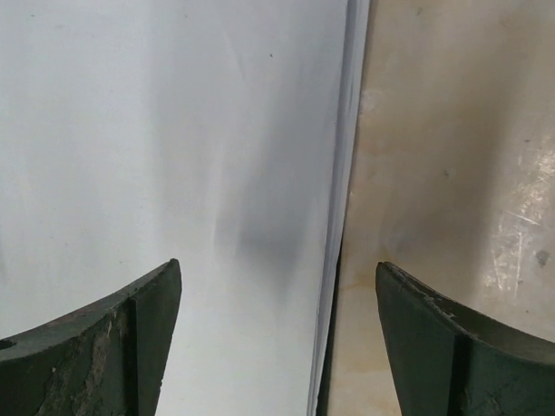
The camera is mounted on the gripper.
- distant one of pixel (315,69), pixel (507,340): pixel (315,69)
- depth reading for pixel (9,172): 8.5 in
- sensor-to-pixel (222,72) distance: 6.1 in
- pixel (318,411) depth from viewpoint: 7.3 in
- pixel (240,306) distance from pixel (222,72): 4.1 in
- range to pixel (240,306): 7.2 in
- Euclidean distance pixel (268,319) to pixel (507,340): 4.7 in
